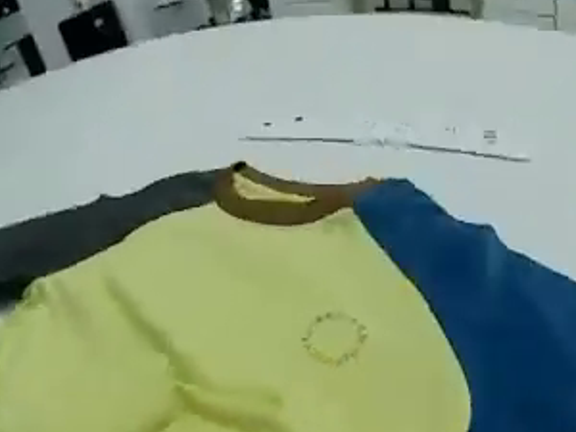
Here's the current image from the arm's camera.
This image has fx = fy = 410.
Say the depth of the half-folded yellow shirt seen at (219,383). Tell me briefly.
It's roughly 7.6 inches from the lens.
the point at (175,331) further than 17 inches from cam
no
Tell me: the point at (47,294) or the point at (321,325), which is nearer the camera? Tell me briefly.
Should be the point at (321,325).
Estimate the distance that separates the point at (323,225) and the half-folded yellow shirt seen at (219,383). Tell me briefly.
5.2 inches or so.
